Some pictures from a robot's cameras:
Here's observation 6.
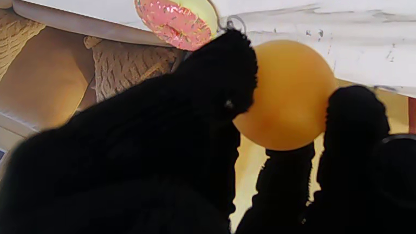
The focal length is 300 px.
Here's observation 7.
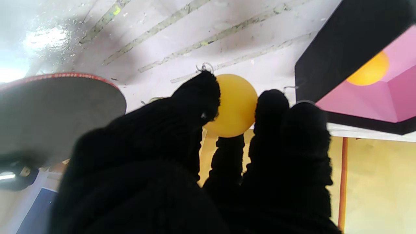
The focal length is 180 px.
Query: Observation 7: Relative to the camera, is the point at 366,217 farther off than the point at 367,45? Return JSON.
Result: {"answer": true}
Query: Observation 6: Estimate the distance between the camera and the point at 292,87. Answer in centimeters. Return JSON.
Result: {"answer_cm": 10.9}
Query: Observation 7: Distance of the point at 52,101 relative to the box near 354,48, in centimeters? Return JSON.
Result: {"answer_cm": 25.2}
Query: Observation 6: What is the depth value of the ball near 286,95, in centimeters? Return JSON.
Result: {"answer_cm": 10.9}
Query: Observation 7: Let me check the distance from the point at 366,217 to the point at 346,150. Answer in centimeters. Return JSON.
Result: {"answer_cm": 15.2}
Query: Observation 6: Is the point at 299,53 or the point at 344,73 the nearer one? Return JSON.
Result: {"answer": "point at 299,53"}
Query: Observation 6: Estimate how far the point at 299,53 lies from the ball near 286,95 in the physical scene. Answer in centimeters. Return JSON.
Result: {"answer_cm": 1.9}
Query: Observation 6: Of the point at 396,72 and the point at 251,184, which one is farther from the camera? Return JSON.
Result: {"answer": "point at 251,184"}
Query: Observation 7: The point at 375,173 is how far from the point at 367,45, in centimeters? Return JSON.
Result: {"answer_cm": 45.6}
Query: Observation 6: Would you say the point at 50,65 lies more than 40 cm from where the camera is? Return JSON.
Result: {"answer": true}
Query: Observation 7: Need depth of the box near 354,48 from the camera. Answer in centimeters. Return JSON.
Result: {"answer_cm": 12.6}
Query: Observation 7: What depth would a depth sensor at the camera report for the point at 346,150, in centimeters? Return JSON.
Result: {"answer_cm": 45.2}
